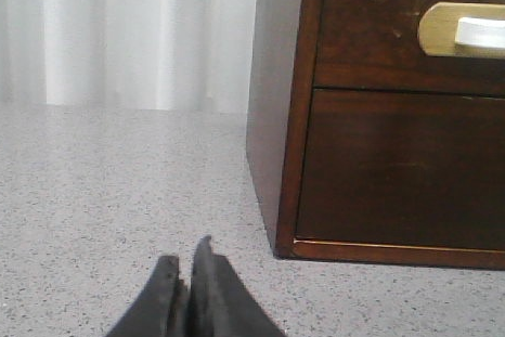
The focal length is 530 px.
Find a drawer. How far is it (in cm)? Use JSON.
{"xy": [412, 169], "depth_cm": 33.4}
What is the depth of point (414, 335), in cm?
28.5
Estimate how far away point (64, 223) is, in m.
0.398
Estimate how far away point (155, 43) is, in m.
0.735
